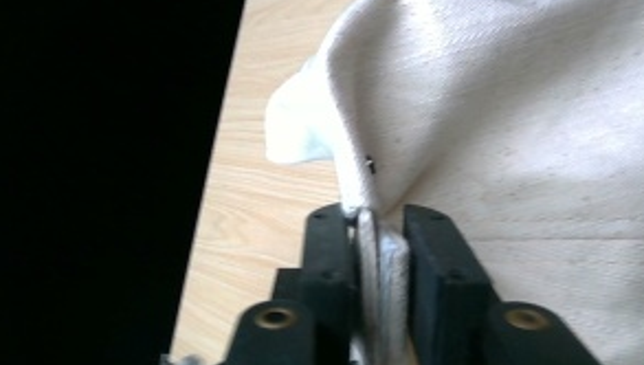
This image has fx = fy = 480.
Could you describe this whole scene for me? A dark gripper reaches in from the bottom, with a fold of off-white cloth between its fingers. The cloth spreads to the right over a light wood-grain surface, and a pale, bright piece sticks out to the left of the fold. The far left of the view is completely black.
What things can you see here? A pale cloth, a light wood-grain surface and the dark fingers of a gripper are in view.
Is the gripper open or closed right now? Mostly closed, pinching something
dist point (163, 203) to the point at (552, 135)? approximately 1187 millimeters
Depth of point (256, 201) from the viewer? approximately 509 millimeters
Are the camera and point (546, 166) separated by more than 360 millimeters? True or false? false
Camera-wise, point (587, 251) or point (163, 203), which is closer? point (587, 251)
